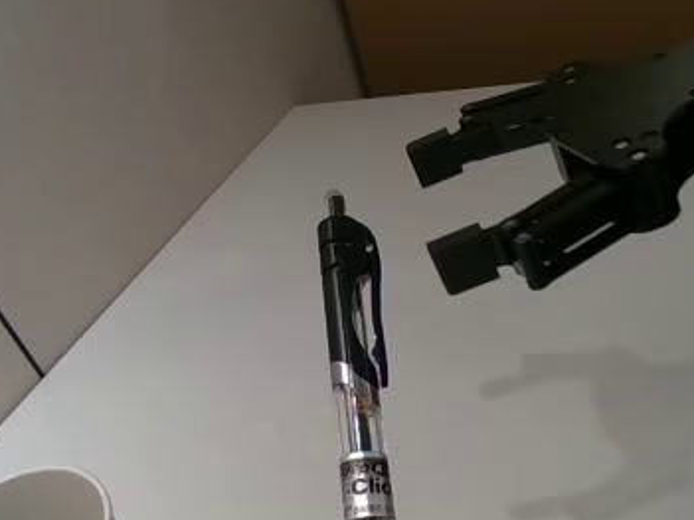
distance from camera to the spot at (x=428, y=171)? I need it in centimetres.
31.2 cm

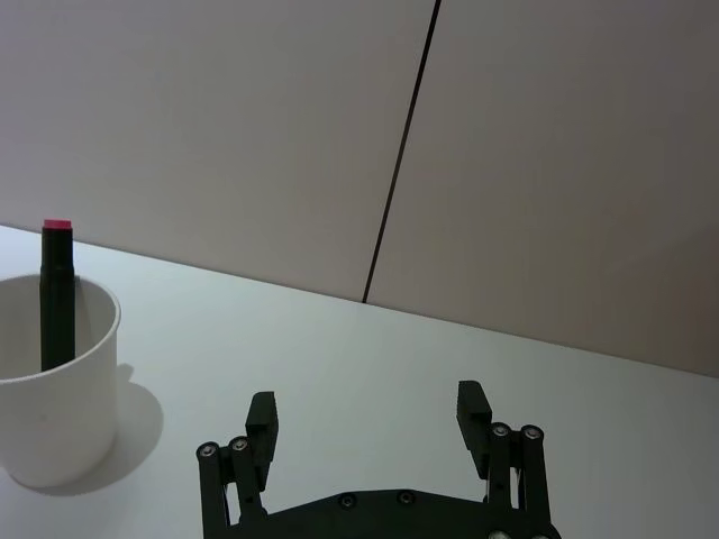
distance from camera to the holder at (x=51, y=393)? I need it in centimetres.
21.4 cm

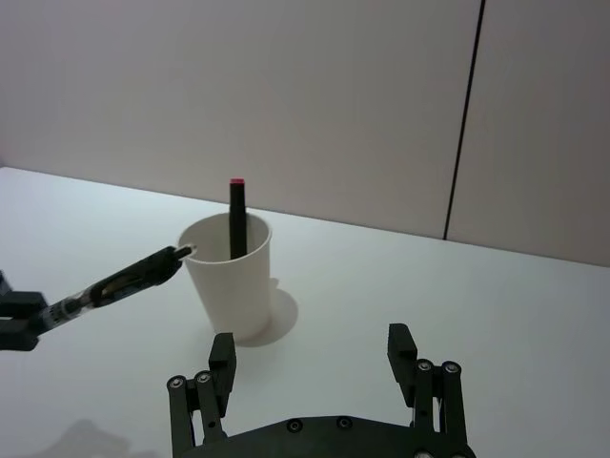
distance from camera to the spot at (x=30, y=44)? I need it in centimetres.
62.1 cm

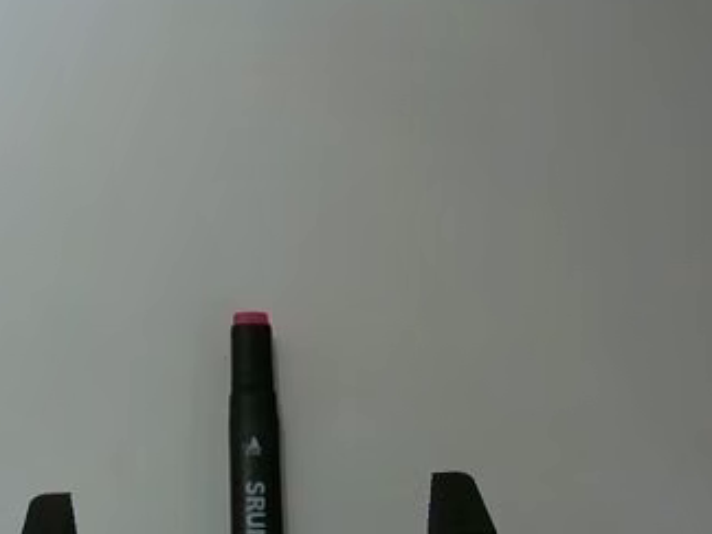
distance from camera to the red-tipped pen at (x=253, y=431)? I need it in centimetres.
25.1 cm

